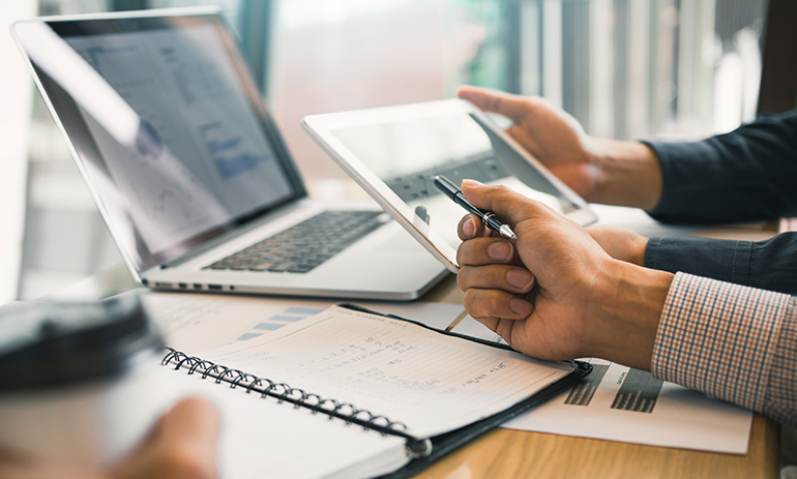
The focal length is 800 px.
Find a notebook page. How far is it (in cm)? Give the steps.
Location: (395, 369)
Edges: (203, 354), (563, 376)
Apparent span = √((563 − 203)² + (376 − 354)²) = 361 px
Actual span ≈ 19.3 cm
Depth = focal length × actual span / apparent span = 800 × 19.3 / 361 = 42.8 cm
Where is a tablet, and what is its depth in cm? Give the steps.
Location: (429, 154)
Edges: (302, 125), (594, 216)
Apparent span = √((594 − 302)² + (216 − 125)²) = 306 px
Actual span ≈ 22.3 cm
Depth = focal length × actual span / apparent span = 800 × 22.3 / 306 = 58.3 cm
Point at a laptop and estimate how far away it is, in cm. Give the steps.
Location: (205, 163)
Edges: (28, 21), (416, 297)
Apparent span = √((416 − 28)² + (297 − 21)²) = 476 px
Actual span ≈ 38.9 cm
Depth = focal length × actual span / apparent span = 800 × 38.9 / 476 = 65.4 cm
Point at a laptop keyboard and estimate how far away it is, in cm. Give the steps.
Location: (304, 242)
Edges: (205, 267), (383, 217)
Apparent span = √((383 − 205)² + (267 − 217)²) = 185 px
Actual span ≈ 15.1 cm
Depth = focal length × actual span / apparent span = 800 × 15.1 / 185 = 65.3 cm
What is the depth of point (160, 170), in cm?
65.2
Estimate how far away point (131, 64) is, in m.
0.67
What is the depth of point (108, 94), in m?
0.63
